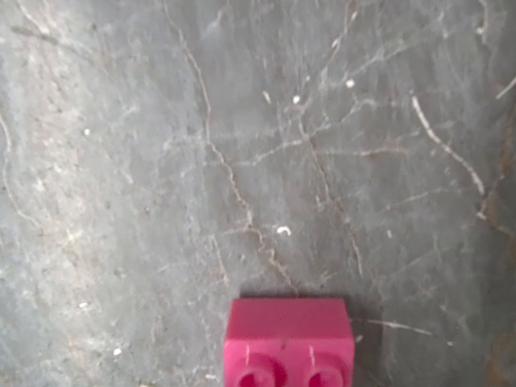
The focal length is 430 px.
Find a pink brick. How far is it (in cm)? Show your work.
Position in the image: (290, 343)
Edges: (223, 350), (354, 350)
Size in the image = 354 - 223 = 131 px
Physical size ≈ 3.0 cm
Depth = focal length * physical size / size in the image = 430 * 3.0 / 131 = 9.8 cm
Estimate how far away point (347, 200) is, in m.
0.118
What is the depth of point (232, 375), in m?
0.096
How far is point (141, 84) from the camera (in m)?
0.108
